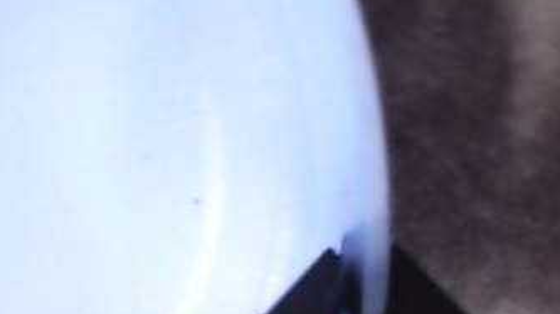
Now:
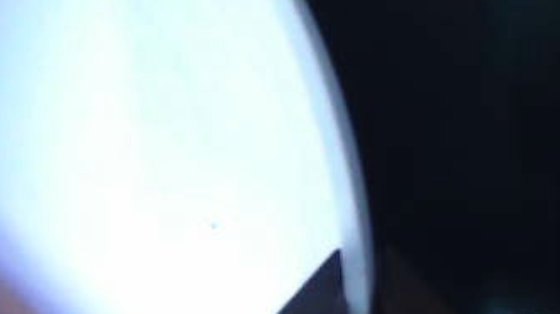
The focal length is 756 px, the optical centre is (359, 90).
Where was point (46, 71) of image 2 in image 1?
out of view
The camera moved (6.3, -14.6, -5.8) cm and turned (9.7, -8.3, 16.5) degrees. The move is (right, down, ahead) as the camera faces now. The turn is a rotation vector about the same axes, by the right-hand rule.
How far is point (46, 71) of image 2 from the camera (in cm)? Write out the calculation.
In image 1: out of view, so can't triangulate
Estimated depth ~ 15.7 cm
